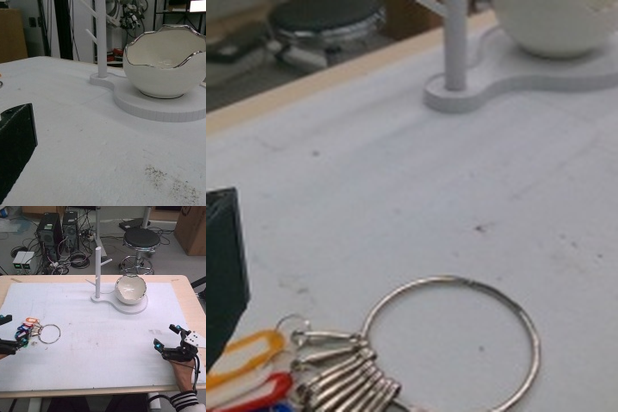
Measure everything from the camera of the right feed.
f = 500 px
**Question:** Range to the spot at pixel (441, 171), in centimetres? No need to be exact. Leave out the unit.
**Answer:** 37

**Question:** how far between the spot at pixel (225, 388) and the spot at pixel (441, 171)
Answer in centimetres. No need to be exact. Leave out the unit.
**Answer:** 20

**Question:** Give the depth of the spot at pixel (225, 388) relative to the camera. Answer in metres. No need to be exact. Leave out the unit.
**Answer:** 0.23

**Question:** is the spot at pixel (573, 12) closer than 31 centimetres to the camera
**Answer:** no

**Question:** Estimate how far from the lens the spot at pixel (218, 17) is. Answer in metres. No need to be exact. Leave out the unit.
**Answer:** 1.84

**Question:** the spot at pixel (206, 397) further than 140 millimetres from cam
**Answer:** yes

